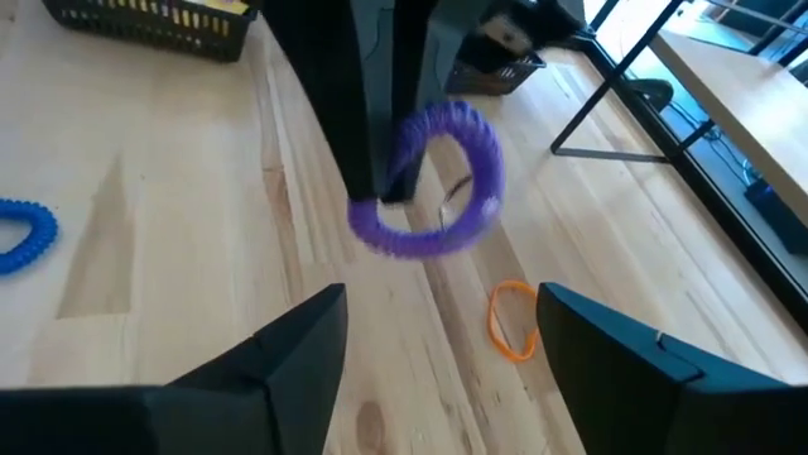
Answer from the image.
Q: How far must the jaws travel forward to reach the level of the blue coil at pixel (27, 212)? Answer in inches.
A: 4.5 inches
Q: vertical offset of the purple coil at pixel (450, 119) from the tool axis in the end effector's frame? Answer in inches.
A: up by 1.7 inches
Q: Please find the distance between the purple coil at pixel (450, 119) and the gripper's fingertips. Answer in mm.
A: 49 millimetres
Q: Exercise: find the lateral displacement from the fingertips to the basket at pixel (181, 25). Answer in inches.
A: left by 7.5 inches
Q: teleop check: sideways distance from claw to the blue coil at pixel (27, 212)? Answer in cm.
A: left by 22.2 centimetres
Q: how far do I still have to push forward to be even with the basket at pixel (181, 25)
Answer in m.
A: 0.254 metres
